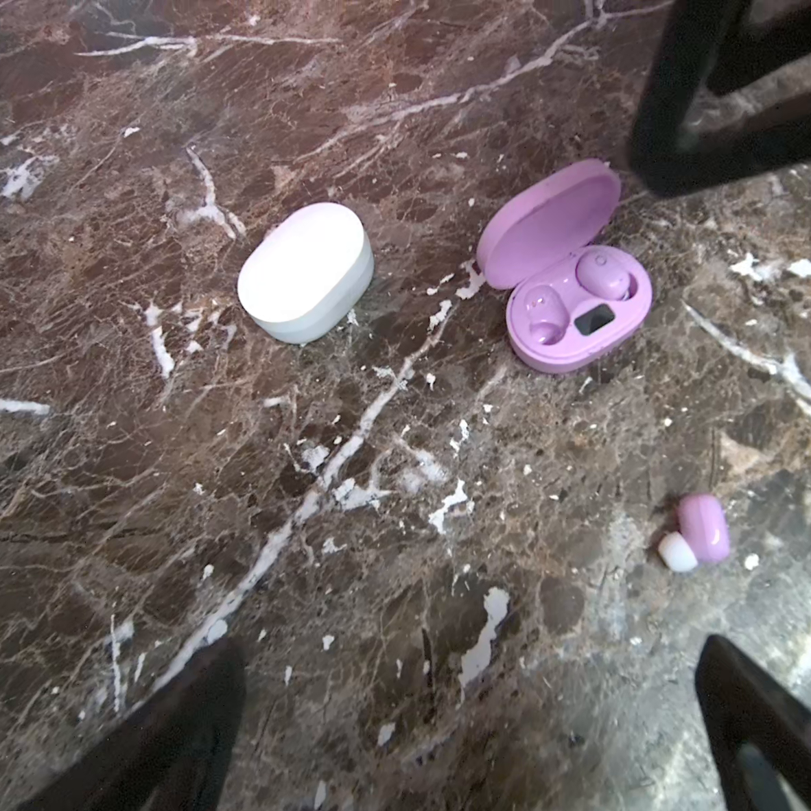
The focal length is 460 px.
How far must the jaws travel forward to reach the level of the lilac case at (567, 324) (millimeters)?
111 mm

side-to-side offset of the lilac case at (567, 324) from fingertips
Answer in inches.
right 1.7 in

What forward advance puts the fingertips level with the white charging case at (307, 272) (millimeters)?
129 mm

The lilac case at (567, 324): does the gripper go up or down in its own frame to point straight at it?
up

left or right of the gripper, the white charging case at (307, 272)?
left

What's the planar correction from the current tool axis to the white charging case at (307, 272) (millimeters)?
left 62 mm, up 45 mm

